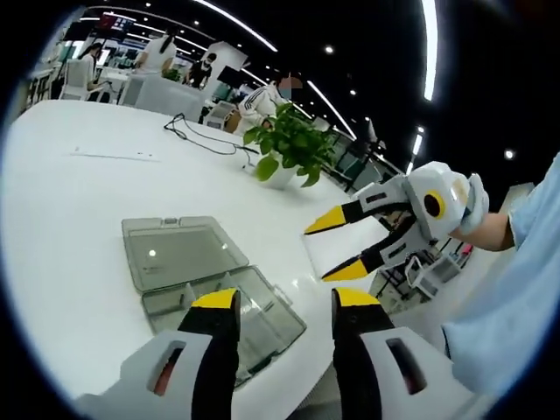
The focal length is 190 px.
- 10 cm: is point (394, 194) farther than that from the camera? True or false?
- True.
- 50 cm: is point (234, 231) farther than that from the camera? True or false?
- False.
- 140 cm: is point (287, 190) farther than that from the camera? True or false?
- False.
- 13 cm: is point (308, 324) farther than that from the camera? True or false?
- True.
- 200 cm: is point (192, 67) farther than that from the camera? True or false?
- True.
- 21 cm: is point (295, 253) farther than that from the camera? True or false?
- True.
